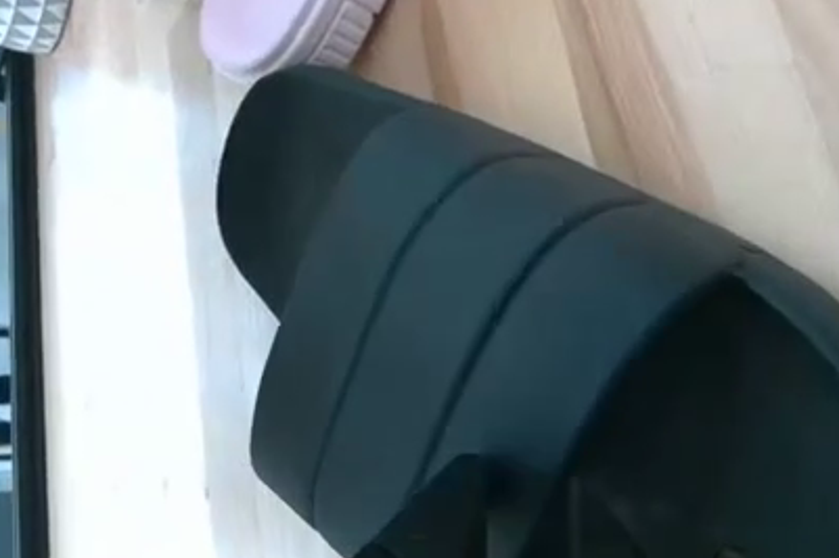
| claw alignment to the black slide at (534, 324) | right 0.1 centimeters, up 2.4 centimeters |
